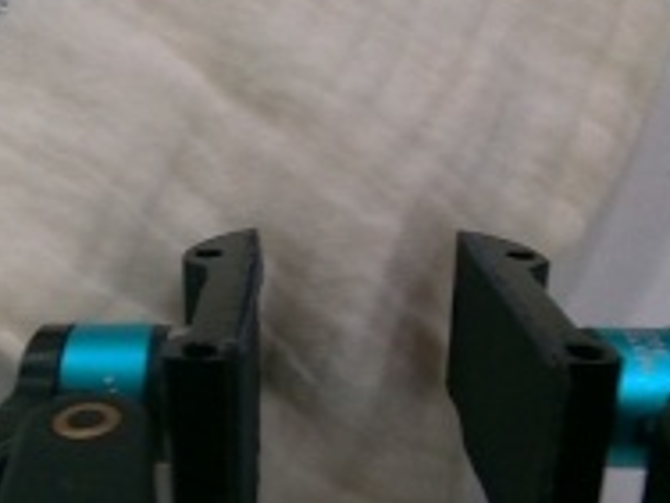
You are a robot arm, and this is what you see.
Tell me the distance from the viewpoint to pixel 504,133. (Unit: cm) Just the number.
12.4
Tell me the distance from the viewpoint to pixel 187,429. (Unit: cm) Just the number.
7.0
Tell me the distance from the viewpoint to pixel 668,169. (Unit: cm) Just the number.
14.5
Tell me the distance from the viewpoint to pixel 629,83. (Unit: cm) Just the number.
14.4
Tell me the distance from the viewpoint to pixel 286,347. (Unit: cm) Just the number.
9.9
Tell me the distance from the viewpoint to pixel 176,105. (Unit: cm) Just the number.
11.2
